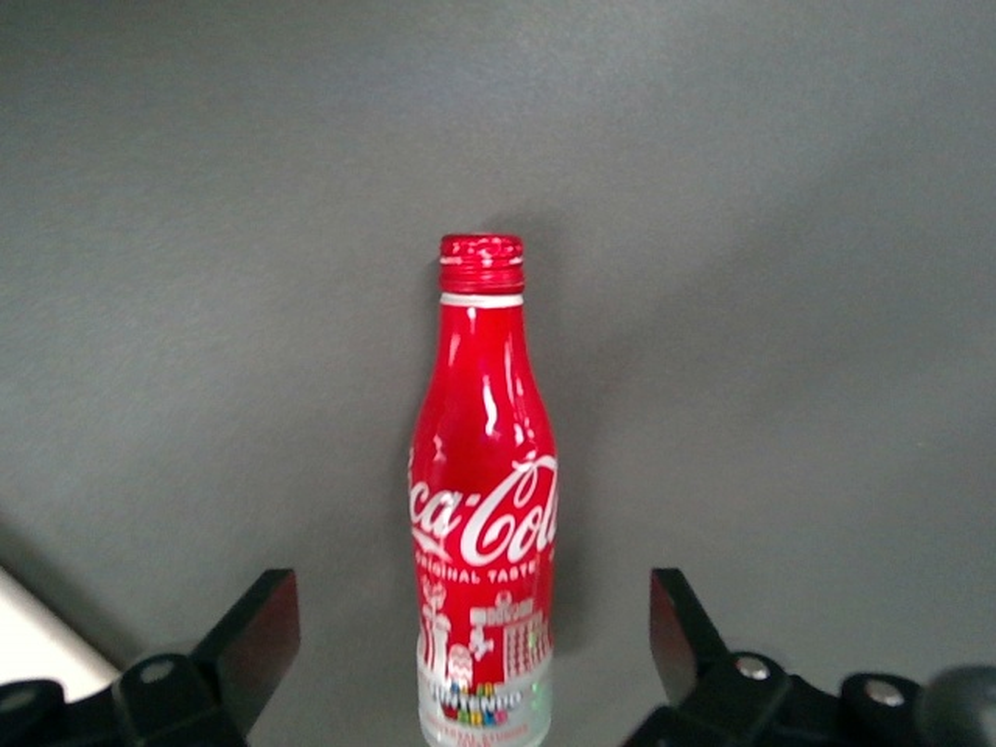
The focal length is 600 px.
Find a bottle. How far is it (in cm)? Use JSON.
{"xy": [483, 462], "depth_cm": 18.6}
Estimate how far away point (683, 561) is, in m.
0.258
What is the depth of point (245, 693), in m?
0.113
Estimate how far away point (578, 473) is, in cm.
24.3
